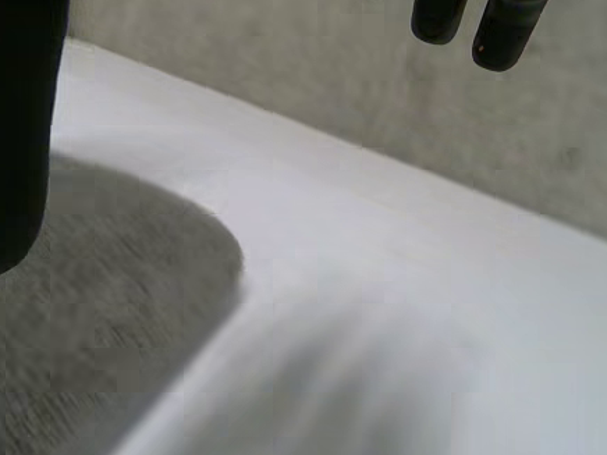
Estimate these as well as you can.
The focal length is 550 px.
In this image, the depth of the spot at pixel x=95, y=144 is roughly 0.504 m.
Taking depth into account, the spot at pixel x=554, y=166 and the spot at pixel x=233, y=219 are 0.374 m apart.
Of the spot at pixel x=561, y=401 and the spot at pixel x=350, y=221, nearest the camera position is the spot at pixel x=561, y=401.
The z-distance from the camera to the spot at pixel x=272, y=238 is 0.437 m.
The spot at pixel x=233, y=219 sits 0.448 m from the camera.
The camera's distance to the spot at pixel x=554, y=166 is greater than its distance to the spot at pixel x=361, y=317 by 0.235 m.
